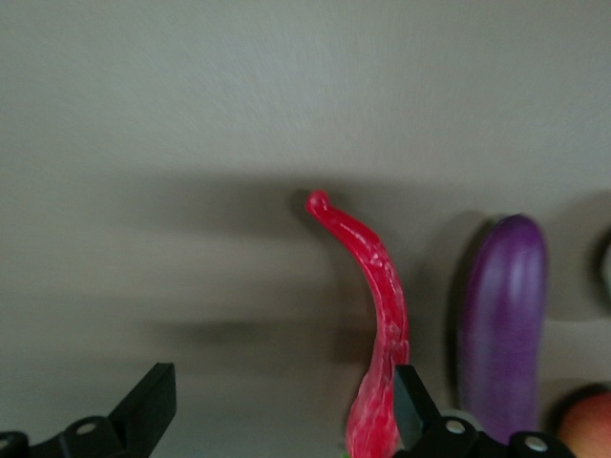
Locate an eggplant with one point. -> (503, 323)
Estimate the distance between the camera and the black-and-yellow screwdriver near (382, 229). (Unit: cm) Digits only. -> black-and-yellow screwdriver not found
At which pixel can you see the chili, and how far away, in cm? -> (391, 307), 18.7 centimetres
